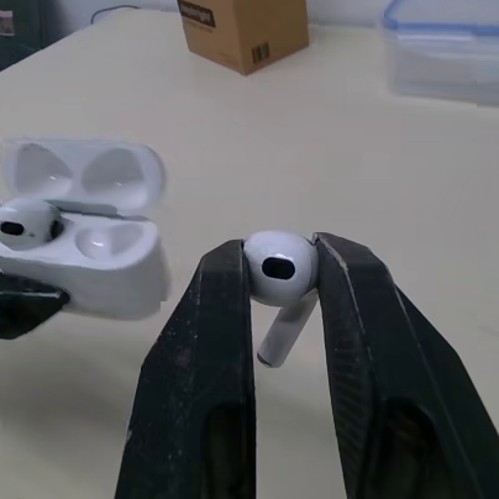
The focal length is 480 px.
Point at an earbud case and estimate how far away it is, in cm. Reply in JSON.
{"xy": [106, 258], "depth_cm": 13.8}
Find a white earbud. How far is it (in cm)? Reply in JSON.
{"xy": [282, 258], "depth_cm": 9.4}
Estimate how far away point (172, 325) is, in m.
0.071
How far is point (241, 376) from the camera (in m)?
0.060
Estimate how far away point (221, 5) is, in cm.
54.8
